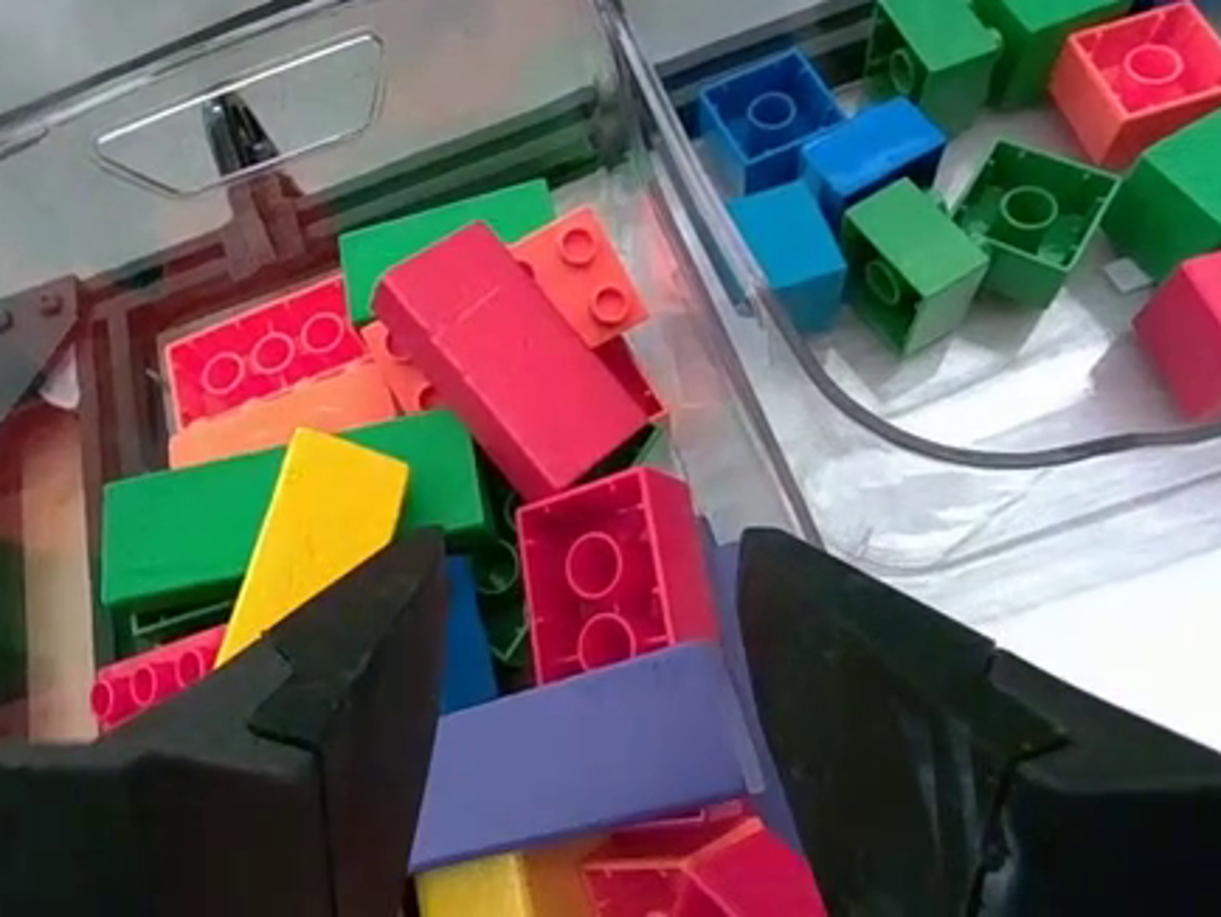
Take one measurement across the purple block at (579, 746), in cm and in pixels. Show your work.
Real size: about 2.3 cm
Edge pixels: (567, 682), (595, 828)
Apparent size = sqrt((595 - 567)^2 + (828 - 682)^2) = 149 px
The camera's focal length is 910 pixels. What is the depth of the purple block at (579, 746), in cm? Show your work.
Distance = focal length * real size / apparent size = 910 * 2.3 / 149 = 14.0 cm
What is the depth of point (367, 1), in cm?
20.9
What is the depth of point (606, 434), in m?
0.197
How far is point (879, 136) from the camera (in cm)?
24.2
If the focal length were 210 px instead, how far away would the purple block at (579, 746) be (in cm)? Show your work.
Distance = focal length * real size / apparent size = 210 * 2.3 / 149 = 3.2 cm
